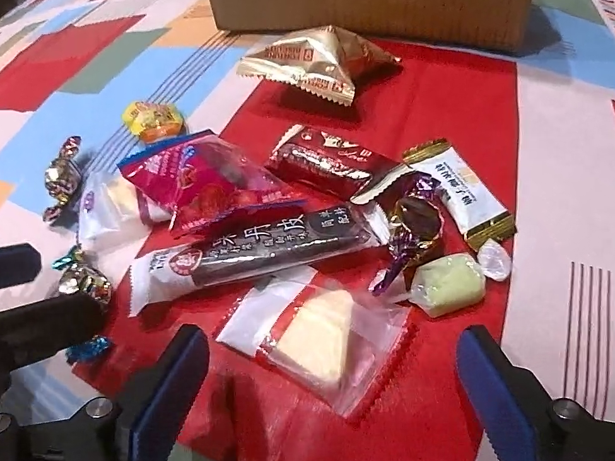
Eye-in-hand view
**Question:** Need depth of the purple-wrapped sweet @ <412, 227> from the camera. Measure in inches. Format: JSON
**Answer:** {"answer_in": 5.4}

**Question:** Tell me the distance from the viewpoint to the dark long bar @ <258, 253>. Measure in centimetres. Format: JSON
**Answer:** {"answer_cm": 14.0}

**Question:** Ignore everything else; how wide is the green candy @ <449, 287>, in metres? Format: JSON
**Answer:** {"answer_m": 0.020}

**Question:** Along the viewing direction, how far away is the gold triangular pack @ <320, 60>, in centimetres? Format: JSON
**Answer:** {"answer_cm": 18.8}

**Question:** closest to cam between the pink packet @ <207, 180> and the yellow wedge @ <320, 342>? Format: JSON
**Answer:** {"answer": "yellow wedge"}

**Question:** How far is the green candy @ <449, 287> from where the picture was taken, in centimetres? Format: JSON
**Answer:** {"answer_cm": 13.1}

